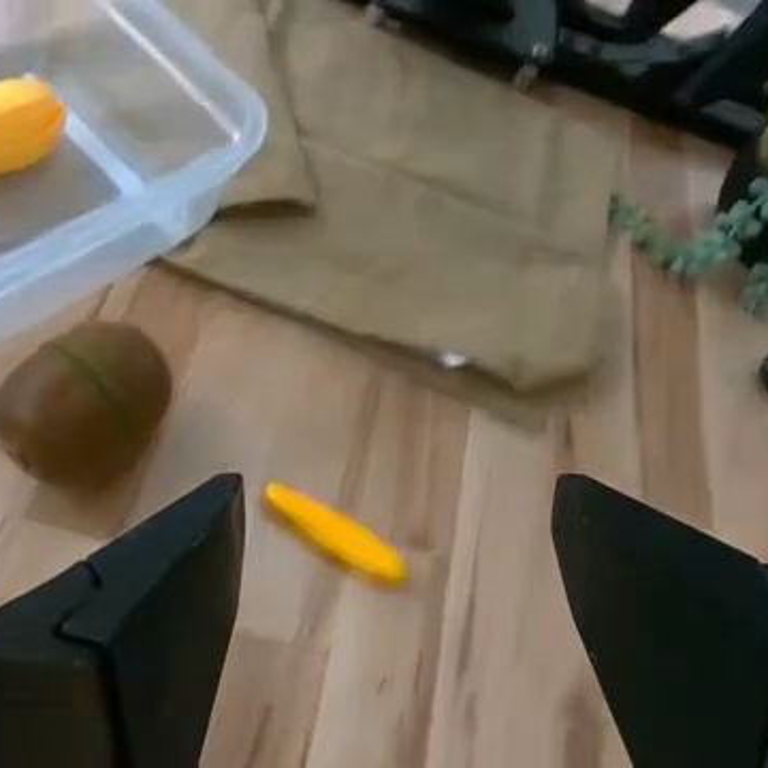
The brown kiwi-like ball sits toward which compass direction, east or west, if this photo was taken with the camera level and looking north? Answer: West
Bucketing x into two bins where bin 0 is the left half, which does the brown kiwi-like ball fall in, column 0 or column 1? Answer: Column 0
